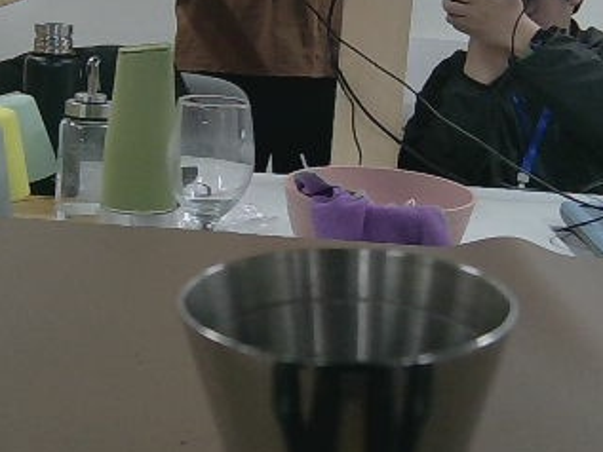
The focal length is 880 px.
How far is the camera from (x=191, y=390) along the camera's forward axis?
17.16 inches

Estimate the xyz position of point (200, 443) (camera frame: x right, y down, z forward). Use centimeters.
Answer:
(-4.4, 9.4, 39.1)

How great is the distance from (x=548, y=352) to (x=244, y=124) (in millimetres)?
338

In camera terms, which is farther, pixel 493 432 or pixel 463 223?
pixel 463 223

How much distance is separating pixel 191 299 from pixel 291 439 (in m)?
0.031

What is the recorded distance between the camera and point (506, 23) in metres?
1.413

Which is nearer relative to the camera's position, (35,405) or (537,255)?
(35,405)

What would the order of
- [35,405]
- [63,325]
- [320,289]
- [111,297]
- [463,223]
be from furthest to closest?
[463,223] > [111,297] > [63,325] > [35,405] > [320,289]

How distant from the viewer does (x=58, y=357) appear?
45.9 centimetres

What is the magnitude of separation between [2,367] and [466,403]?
0.355 metres

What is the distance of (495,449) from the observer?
40.6 centimetres

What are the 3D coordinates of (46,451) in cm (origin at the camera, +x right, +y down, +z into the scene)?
(-10.6, 9.3, 37.4)

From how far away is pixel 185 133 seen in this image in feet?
2.425

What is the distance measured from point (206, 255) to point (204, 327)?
48.4 centimetres

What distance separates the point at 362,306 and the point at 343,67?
111.4 cm

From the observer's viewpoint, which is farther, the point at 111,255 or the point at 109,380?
the point at 111,255

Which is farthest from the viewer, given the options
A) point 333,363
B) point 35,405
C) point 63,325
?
point 63,325

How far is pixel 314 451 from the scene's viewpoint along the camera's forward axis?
13.4 centimetres

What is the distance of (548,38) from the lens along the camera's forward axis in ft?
4.635

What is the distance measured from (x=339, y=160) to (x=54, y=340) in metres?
0.843

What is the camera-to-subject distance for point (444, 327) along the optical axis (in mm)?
159

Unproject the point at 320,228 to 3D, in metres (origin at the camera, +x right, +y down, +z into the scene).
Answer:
(0.017, 0.002, 0.814)

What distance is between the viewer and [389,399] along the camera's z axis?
0.130 m
